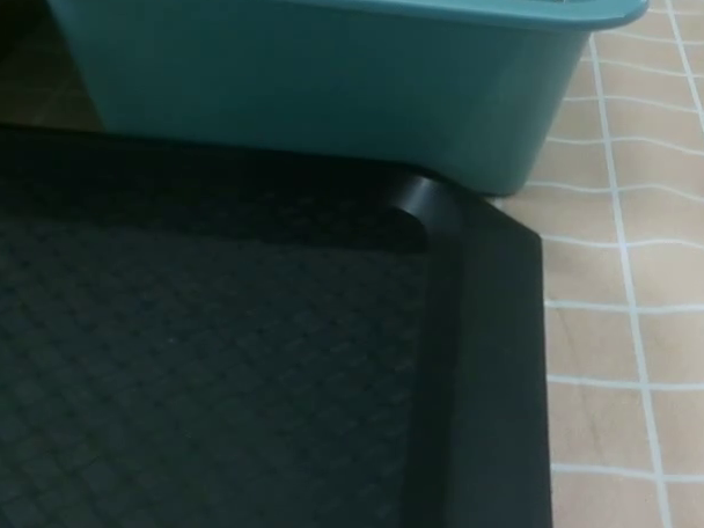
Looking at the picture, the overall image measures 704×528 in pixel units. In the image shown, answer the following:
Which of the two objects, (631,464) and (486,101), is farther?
(486,101)

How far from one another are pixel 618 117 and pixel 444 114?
0.127 metres

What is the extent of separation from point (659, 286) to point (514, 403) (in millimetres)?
113

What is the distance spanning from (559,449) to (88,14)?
217 millimetres

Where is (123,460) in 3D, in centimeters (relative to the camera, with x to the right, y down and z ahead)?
(-6.3, 5.5, 30.0)

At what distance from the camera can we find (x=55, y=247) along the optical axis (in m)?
0.384

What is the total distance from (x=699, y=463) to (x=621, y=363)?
0.048 m

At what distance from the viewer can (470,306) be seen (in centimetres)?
32.5

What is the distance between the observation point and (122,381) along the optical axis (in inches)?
12.90

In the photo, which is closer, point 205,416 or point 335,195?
point 205,416

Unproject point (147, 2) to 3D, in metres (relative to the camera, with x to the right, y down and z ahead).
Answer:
(-0.067, -0.087, 0.367)

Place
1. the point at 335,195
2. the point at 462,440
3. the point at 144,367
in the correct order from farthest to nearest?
the point at 335,195 → the point at 144,367 → the point at 462,440

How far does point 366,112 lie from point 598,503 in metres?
0.176

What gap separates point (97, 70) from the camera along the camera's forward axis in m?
0.400

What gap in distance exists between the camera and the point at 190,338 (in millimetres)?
344

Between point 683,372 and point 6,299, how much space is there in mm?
223

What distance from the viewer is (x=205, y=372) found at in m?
0.331

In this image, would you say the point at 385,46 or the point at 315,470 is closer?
the point at 315,470

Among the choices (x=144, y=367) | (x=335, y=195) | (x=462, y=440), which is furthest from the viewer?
(x=335, y=195)

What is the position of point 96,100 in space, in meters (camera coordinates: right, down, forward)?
(-0.095, -0.062, 0.416)

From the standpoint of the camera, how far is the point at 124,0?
0.369 m

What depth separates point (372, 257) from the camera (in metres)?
0.381

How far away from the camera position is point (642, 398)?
0.325 m
